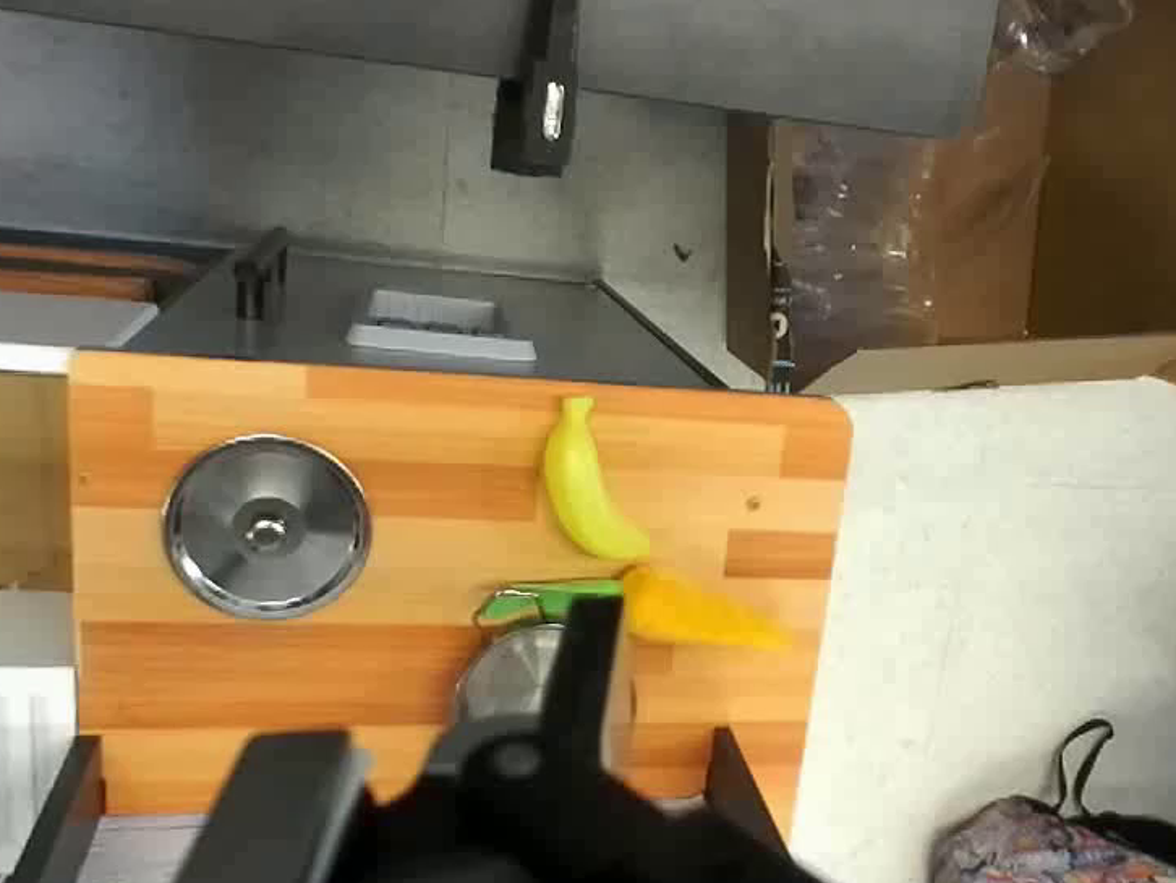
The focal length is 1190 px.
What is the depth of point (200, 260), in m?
0.99
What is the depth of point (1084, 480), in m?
1.33
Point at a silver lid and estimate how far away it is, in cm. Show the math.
Location: (268, 516)
Edges: (268, 435), (268, 618)
Apparent size = 618 - 435 = 183 px
Physical size ≈ 9.1 cm
Depth = focal length × physical size / apparent size = 1190 × 9.1 / 183 = 59.2 cm
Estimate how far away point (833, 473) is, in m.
0.66
